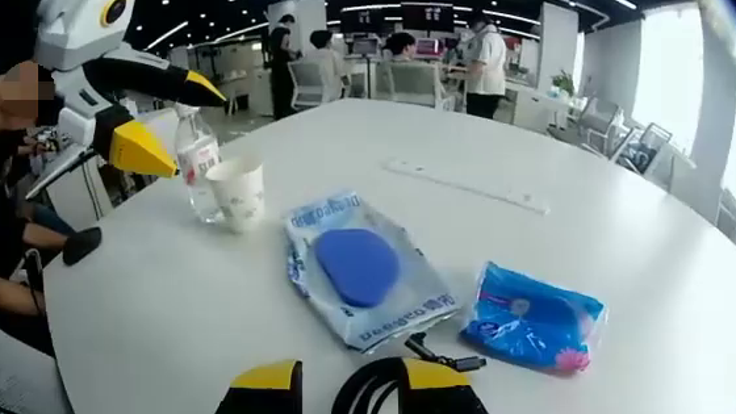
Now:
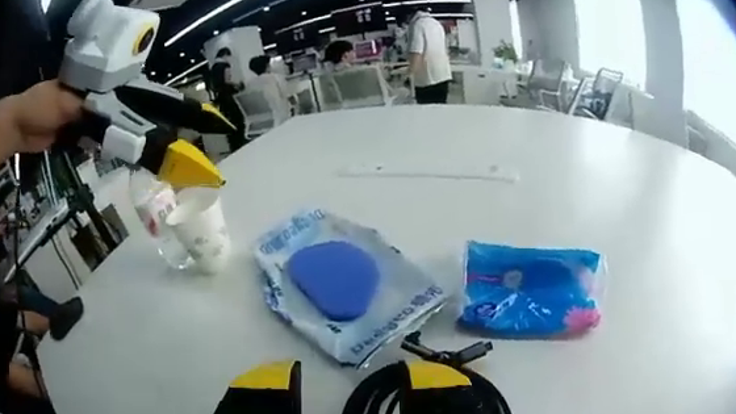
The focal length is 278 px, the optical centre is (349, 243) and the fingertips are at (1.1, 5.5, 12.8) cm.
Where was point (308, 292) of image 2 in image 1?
[330, 272]
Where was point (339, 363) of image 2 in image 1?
[346, 345]
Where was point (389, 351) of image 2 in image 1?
[394, 344]
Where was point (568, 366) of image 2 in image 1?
[553, 399]
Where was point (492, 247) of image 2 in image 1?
[507, 272]
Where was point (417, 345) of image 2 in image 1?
[420, 345]
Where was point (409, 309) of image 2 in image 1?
[420, 311]
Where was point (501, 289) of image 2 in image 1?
[507, 313]
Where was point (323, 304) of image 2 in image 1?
[342, 287]
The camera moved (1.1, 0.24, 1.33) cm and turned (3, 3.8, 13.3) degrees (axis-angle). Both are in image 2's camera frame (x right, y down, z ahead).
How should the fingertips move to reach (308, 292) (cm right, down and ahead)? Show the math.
Same point in image 1: (330, 272)
Lens distortion: too large to triangulate
Depth by eye: about 25.3 cm
Right of the camera: about -3.8 cm
Down from the camera: about 4.6 cm
Offset = (right, down, depth) - fingertips = (-3.8, 4.6, 25.3) - (1.1, 5.5, 12.8) = (-4.9, -0.9, 12.5) cm
Is that point where the fingertips would close? no
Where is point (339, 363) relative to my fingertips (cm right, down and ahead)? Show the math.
Same point in image 1: (346, 345)
Lens distortion: too large to triangulate
Depth by eye: about 19.2 cm
Right of the camera: about -0.7 cm
Down from the camera: about 8.9 cm
Offset = (right, down, depth) - fingertips = (-0.7, 8.9, 19.2) - (1.1, 5.5, 12.8) = (-1.8, 3.4, 6.4) cm
Is that point where the fingertips would close? no
